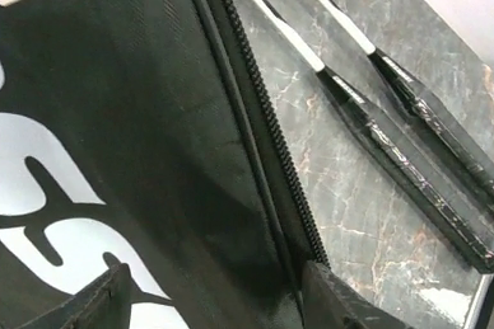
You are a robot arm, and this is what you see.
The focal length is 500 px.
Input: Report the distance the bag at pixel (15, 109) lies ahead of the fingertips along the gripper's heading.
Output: About 0.051 m
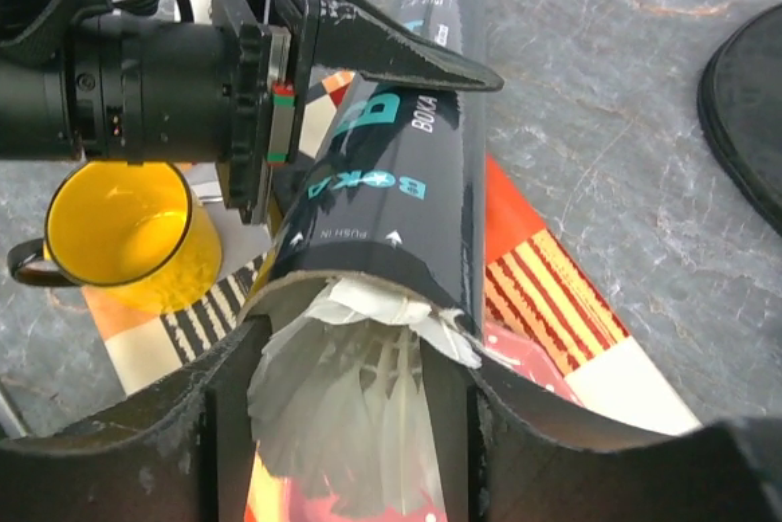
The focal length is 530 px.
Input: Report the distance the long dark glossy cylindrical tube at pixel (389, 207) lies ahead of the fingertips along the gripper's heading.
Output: About 0.025 m
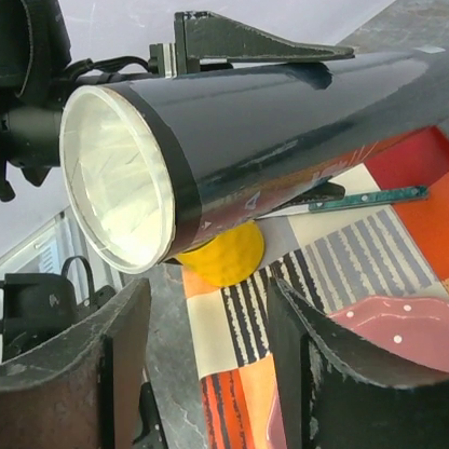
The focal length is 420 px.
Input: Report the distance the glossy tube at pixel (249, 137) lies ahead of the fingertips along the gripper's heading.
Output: About 0.045 m
